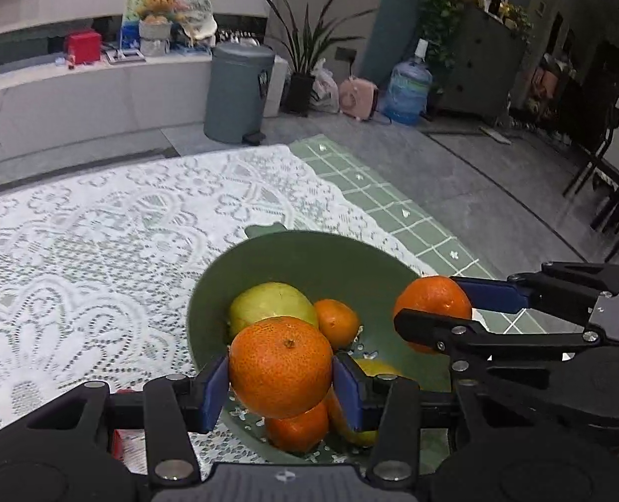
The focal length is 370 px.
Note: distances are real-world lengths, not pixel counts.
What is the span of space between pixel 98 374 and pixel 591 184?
3.77 metres

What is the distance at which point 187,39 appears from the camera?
1418 millimetres

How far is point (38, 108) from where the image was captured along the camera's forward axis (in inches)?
41.55

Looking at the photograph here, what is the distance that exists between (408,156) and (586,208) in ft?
5.80

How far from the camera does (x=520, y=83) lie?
3.49 metres

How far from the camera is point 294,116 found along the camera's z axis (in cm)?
188.7

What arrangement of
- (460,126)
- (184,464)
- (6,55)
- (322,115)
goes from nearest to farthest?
1. (184,464)
2. (6,55)
3. (322,115)
4. (460,126)

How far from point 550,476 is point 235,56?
147.3cm

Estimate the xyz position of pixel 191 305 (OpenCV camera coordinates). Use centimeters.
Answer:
(-7.3, 3.3, 22.1)

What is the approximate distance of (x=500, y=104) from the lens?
2983mm

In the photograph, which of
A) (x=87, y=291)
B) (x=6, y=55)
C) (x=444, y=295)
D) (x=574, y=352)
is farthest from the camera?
(x=6, y=55)

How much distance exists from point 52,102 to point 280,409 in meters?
1.49

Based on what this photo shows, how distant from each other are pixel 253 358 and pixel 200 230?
0.940ft

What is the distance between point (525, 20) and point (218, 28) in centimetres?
272.5

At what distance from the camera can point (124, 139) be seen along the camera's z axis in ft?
4.43

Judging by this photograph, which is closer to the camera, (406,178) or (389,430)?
(389,430)

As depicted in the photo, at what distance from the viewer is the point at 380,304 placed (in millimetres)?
320

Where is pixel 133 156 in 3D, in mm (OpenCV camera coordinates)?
(-659, -370, 1269)

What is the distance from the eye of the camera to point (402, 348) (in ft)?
1.01

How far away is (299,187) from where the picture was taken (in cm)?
52.0

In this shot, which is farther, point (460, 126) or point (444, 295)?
point (460, 126)

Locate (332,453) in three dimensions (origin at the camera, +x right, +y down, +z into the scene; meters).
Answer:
(0.019, 0.148, 0.244)
